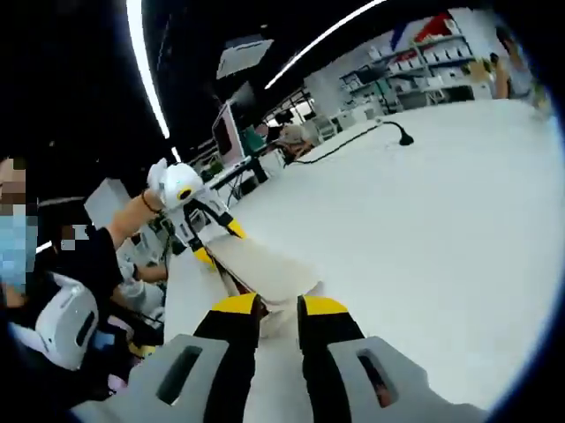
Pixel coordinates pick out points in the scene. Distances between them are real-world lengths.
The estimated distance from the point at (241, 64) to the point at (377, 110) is 2.77 m.
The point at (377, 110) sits 2.97 m from the camera.
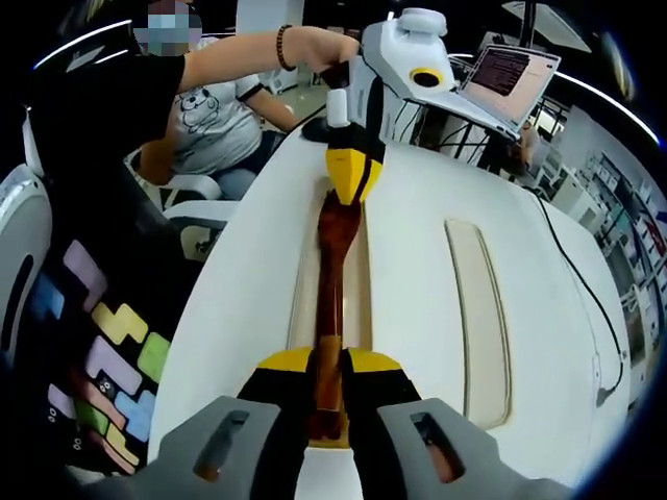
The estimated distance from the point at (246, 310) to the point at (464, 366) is 0.18 m.
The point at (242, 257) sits 0.18 m from the camera.
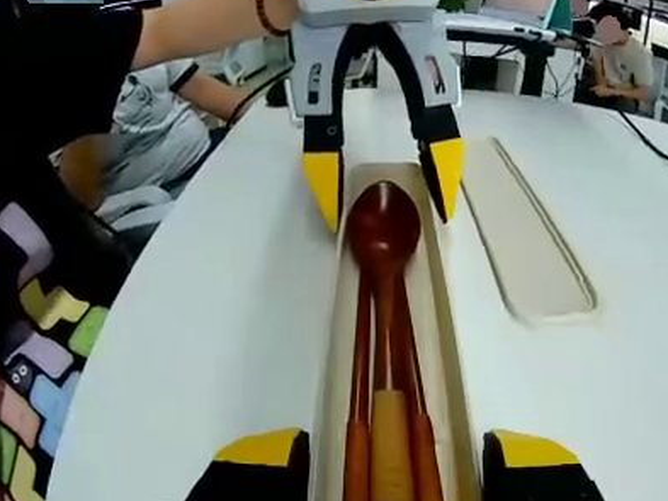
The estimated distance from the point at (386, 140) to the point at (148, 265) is 0.25 m.
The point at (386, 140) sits 0.34 m from the camera.
